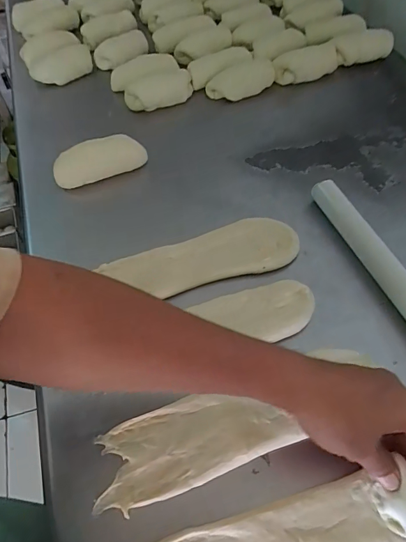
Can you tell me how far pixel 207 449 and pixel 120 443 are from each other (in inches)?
3.23

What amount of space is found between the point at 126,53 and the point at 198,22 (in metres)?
0.161

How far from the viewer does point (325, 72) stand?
0.694 metres

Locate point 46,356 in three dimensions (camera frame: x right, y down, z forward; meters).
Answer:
(-0.098, 0.054, 0.246)

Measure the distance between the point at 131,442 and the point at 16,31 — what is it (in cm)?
86.3

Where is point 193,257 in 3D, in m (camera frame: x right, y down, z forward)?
(-0.012, -0.016, 0.471)

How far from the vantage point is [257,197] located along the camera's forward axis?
0.550 m

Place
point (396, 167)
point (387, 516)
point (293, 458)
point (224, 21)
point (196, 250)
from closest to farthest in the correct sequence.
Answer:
point (387, 516), point (293, 458), point (196, 250), point (396, 167), point (224, 21)

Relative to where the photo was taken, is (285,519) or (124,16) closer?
(285,519)

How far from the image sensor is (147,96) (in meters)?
0.645

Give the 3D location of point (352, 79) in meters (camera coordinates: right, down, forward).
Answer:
(0.262, -0.336, 0.690)

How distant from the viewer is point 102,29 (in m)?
0.815

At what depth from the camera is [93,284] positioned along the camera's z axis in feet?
0.847

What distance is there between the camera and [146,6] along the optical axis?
857 millimetres

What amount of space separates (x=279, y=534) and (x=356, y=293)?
0.259 meters

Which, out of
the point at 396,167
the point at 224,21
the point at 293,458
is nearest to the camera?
the point at 293,458

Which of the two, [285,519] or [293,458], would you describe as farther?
[293,458]

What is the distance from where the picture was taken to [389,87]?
2.131ft

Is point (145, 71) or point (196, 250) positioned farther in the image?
point (145, 71)

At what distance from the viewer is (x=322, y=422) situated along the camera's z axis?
28.7cm

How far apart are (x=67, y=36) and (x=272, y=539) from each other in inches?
33.65

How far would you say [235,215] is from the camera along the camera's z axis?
0.553 metres

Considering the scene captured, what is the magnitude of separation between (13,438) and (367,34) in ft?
4.806
